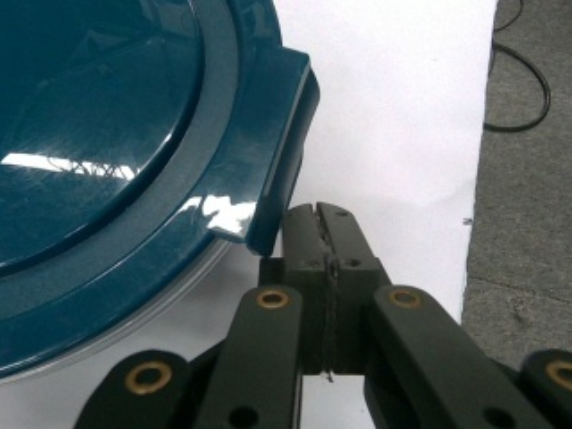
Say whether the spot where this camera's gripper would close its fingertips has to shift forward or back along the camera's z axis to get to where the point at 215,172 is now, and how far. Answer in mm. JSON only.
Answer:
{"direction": "back", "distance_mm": 31}

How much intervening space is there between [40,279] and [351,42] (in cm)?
17.0

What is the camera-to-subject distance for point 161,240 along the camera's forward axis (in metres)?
0.078

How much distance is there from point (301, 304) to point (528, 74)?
129.6 cm

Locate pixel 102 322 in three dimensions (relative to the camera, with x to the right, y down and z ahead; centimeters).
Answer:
(-3.5, 2.0, 7.3)

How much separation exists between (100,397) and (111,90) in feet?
0.217

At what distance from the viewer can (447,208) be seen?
0.165 meters

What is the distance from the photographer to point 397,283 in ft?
0.510

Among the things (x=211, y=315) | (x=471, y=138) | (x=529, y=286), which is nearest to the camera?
(x=211, y=315)

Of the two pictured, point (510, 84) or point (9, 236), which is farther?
point (510, 84)

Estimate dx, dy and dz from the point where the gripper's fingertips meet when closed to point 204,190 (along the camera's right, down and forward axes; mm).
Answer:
(-24, -11, -32)

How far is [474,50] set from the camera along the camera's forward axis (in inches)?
7.51

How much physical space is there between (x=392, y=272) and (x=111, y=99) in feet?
0.388

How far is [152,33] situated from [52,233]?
0.169ft

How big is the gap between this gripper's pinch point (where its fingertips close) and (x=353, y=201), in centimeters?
5.8

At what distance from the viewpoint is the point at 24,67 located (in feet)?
0.296

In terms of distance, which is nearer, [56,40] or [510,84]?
[56,40]

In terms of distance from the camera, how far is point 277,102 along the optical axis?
0.279ft

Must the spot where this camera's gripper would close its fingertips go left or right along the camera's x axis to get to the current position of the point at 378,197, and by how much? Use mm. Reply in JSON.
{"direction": "right", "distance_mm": 32}

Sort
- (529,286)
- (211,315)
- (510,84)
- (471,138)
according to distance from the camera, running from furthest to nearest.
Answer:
(510,84), (529,286), (471,138), (211,315)

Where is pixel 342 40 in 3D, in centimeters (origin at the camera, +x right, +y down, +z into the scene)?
(2.8, -8.6, 19.0)

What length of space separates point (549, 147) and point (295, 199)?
1118mm

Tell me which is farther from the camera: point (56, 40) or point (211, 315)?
point (211, 315)

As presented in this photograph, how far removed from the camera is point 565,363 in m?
0.057

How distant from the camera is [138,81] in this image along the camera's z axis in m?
0.088

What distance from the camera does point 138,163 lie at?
82mm

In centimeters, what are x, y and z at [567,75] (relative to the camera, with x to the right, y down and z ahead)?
(79.6, -39.2, 109.9)
